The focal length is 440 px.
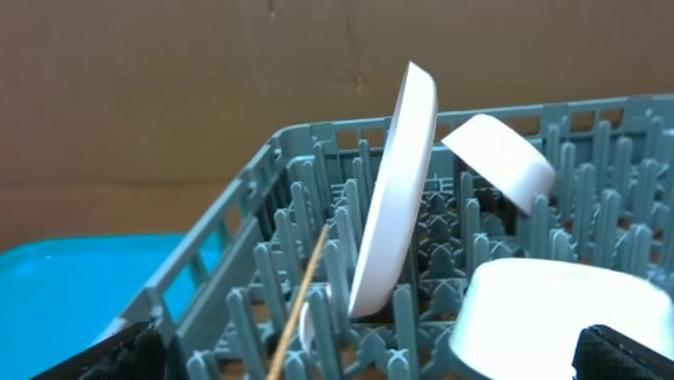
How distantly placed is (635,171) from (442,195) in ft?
0.75

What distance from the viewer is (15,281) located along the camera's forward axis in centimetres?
51.9

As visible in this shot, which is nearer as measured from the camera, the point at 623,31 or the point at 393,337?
the point at 393,337

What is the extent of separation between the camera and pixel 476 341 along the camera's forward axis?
0.21m

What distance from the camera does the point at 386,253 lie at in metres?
0.24

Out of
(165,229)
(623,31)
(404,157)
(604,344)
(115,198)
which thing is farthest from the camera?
(115,198)

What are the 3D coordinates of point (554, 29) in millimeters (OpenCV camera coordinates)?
(263, -195, 509)

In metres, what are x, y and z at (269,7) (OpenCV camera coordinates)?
(-0.088, -0.240, 0.581)

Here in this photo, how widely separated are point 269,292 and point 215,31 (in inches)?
16.47

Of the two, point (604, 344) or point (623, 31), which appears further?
point (623, 31)

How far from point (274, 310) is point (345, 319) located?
5.7cm

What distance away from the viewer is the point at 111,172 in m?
0.77

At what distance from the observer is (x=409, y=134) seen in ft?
0.78

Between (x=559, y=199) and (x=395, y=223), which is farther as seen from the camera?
(x=559, y=199)

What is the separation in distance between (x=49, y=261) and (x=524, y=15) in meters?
0.65

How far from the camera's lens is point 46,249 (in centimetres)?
56.3

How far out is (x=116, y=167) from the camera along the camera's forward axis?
0.76 metres

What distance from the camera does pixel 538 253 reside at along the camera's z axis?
36.7cm

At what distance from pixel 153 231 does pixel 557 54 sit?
0.56 meters

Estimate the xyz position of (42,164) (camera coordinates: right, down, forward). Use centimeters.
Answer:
(-51.4, -4.5, 80.1)

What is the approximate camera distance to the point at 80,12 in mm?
654

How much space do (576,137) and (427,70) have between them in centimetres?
20.1

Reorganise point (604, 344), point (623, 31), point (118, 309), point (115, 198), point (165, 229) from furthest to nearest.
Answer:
point (115, 198), point (165, 229), point (623, 31), point (118, 309), point (604, 344)
